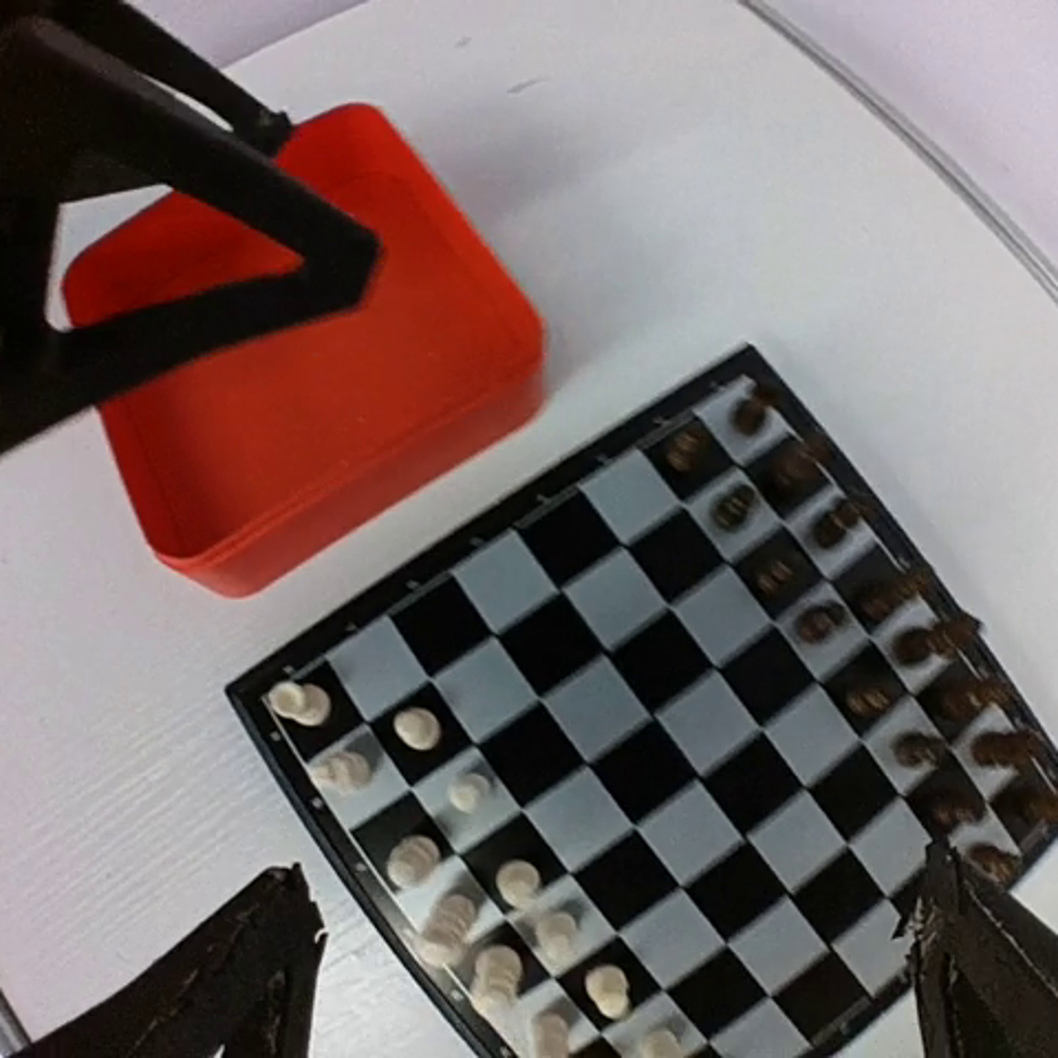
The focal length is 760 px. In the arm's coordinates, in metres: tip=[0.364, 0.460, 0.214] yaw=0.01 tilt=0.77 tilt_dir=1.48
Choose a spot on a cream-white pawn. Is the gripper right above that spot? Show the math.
Cream-white pawn: pixel (300, 704)
Spot straight below the gripper: (563, 815)
Error right in the picture: about -0.106 m
Error up in the picture: about 0.041 m
Picture right, in the arm's axes = (cos(yaw), sin(yaw)) = (cos(0.01), sin(0.01)) = (1.000, 0.010)
Picture up, in the arm's axes = (-sin(yaw), cos(yaw)) = (-0.010, 1.000)
Move = error right * picture right + error up * picture up = -0.106 * (1.000, 0.010) + 0.041 * (-0.010, 1.000) = (-0.106, 0.040) m
New position = tip + move = (0.364, 0.460) + (-0.106, 0.040) = (0.258, 0.500) m
Distance to move = sqrt((-0.106)^2 + 0.040^2) = 0.113 m
Lined up (within 0.02 m)? 0.113 >= 0.02, so no
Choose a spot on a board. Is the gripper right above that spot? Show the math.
Board: pixel (682, 695)
Spot straight below the gripper: (563, 815)
Error right in the picture: about 0.047 m
Error up in the picture: about 0.047 m
Picture right, in the arm's axes = (cos(yaw), sin(yaw)) = (cos(0.01), sin(0.01)) = (1.000, 0.010)
Picture up, in the arm's axes = (-sin(yaw), cos(yaw)) = (-0.010, 1.000)
Move = error right * picture right + error up * picture up = 0.047 * (1.000, 0.010) + 0.047 * (-0.010, 1.000) = (0.047, 0.047) m
New position = tip + move = (0.364, 0.460) + (0.047, 0.047) = (0.411, 0.507) m
Distance to move = sqrt(0.047^2 + 0.047^2) = 0.066 m
Lined up (within 0.02 m)? 0.066 >= 0.02, so no
